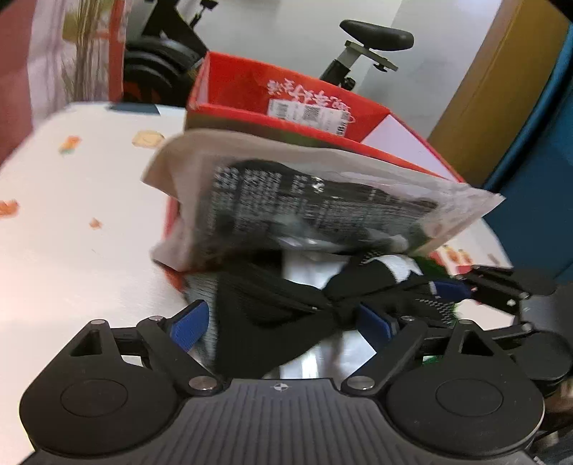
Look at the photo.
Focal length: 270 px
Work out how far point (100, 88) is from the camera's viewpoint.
41.4 cm
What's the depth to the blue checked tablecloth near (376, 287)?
I can't see the blue checked tablecloth here.
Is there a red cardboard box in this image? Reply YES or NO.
YES
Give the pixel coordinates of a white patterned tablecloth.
(72, 215)
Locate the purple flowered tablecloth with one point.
I can't see the purple flowered tablecloth here.
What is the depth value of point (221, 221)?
15.3 cm
